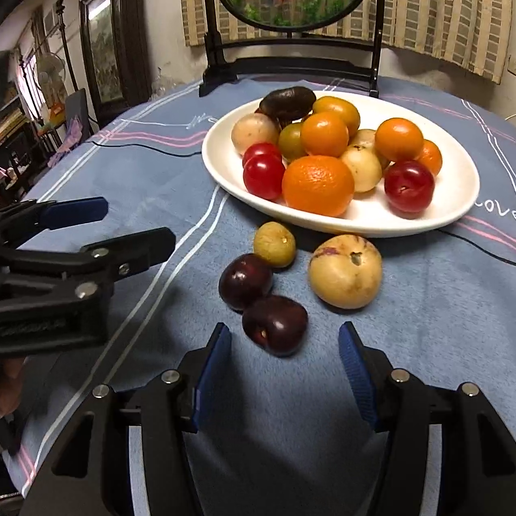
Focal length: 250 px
Prompt: Does the tan purple-streaked fruit seen at 345,271 measure less than 80 mm in width?
A) No
B) Yes
Response: B

Prompt: Would the tan purple-streaked fruit seen at 345,271 need to be nudged right or left to be horizontally centred in the image?
A) left
B) right
Response: A

